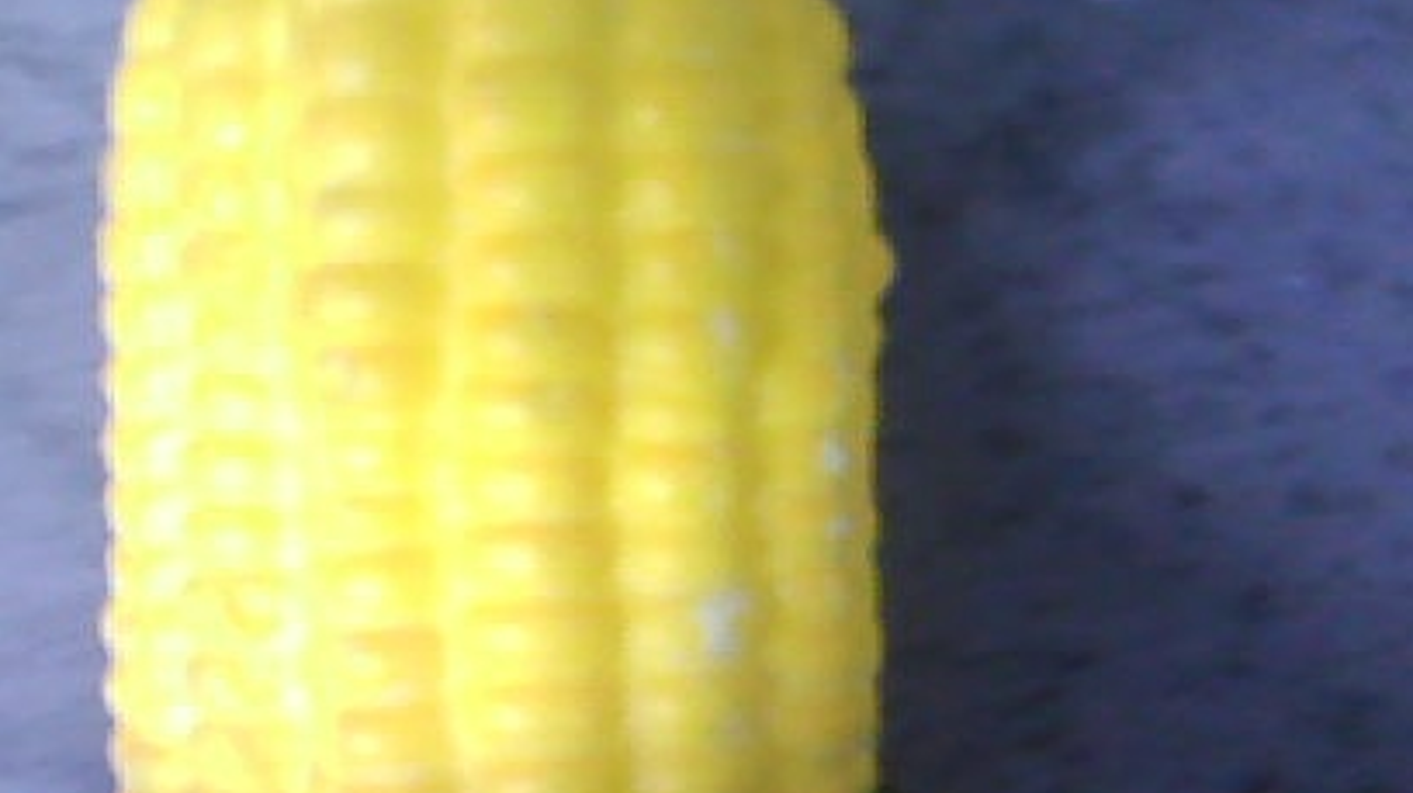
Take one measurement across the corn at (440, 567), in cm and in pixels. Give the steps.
Real span: about 4.2 cm
Opposite edges: (112, 567), (871, 567)
Span in the image = 871 - 112 = 759 px
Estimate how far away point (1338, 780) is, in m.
0.144
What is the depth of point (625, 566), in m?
0.085
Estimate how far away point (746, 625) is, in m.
0.087
